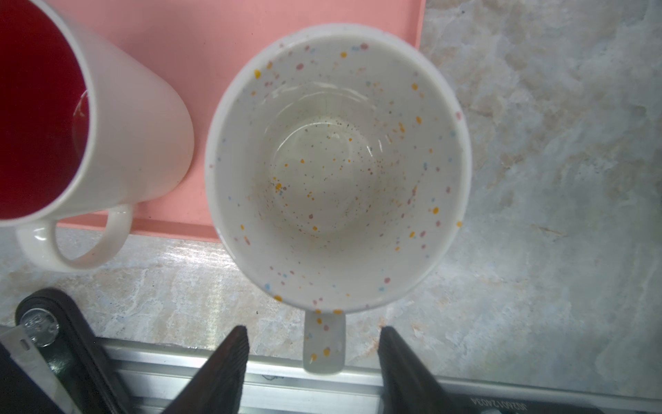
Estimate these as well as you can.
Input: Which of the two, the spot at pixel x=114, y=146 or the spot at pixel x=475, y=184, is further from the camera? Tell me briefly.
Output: The spot at pixel x=475, y=184 sits farther back.
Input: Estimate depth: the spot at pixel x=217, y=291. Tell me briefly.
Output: 184 mm, roughly.
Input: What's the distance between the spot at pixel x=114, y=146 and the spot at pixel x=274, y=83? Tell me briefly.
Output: My estimate is 72 mm.
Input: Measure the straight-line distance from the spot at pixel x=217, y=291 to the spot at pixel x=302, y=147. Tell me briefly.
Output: Close to 124 mm.
